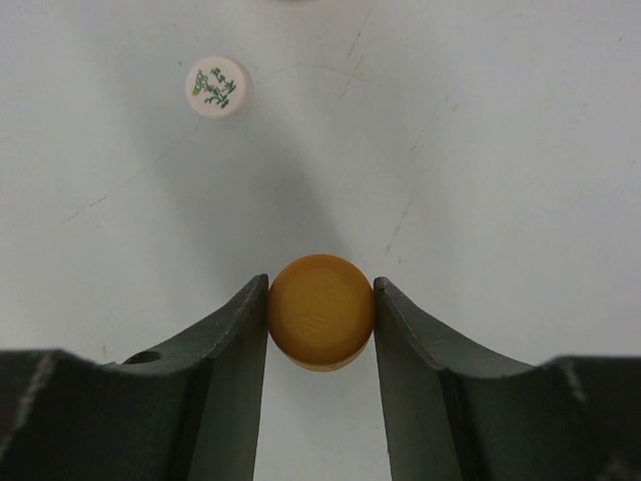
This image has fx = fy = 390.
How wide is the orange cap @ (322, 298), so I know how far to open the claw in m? ~0.036 metres.
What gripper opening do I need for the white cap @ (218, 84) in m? ~0.032 metres.
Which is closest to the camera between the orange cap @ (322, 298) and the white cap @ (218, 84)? The orange cap.
